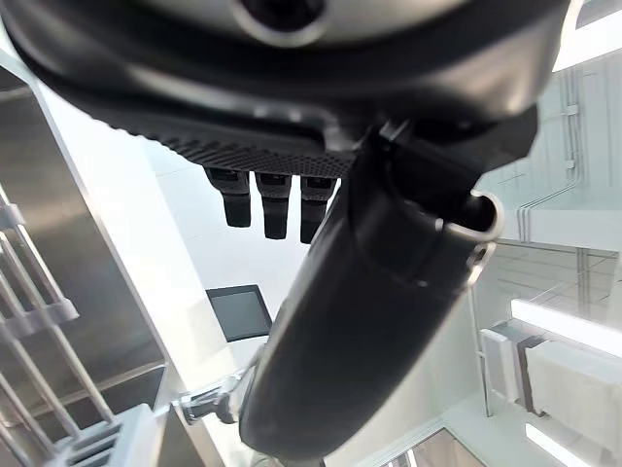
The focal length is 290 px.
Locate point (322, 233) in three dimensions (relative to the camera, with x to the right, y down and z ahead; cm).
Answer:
(-0.1, -0.3, 6.8)

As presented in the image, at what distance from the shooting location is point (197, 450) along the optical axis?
439mm

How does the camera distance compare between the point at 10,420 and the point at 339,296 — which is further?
the point at 10,420

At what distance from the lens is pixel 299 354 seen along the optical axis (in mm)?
73

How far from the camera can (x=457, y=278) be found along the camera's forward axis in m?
0.060

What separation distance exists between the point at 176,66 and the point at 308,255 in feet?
0.146

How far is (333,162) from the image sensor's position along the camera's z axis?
0.246 feet

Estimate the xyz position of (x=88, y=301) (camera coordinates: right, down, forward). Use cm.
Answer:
(-31.4, 7.5, 39.7)

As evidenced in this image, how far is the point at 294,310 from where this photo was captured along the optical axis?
0.073 m

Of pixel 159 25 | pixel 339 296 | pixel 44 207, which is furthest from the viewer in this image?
pixel 44 207

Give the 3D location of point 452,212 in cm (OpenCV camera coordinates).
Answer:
(2.6, -0.7, 6.0)

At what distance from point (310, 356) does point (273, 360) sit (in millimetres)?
14

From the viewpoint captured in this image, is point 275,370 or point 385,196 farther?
point 275,370

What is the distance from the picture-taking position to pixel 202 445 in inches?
18.13

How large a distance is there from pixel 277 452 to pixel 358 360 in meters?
0.053

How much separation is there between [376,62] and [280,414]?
0.089m

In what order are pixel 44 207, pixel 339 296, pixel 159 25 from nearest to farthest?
pixel 159 25, pixel 339 296, pixel 44 207

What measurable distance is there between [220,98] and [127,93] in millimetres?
14

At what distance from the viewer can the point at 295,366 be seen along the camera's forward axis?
7.5cm

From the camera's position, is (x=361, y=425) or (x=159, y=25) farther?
(x=361, y=425)

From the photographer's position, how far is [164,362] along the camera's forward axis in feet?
1.478

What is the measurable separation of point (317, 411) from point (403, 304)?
0.041 metres

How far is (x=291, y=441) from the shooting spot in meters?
0.090
